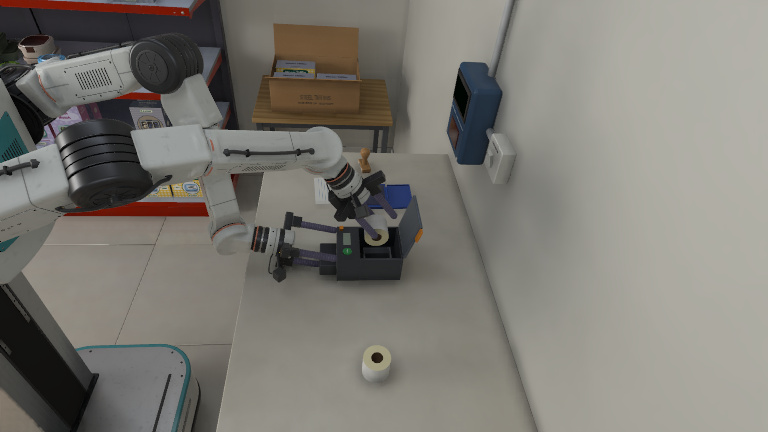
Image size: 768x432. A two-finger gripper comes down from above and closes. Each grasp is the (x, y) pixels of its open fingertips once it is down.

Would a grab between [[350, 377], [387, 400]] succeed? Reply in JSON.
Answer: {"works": false, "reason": "misses"}

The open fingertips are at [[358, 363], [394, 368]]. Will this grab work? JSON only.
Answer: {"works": true}

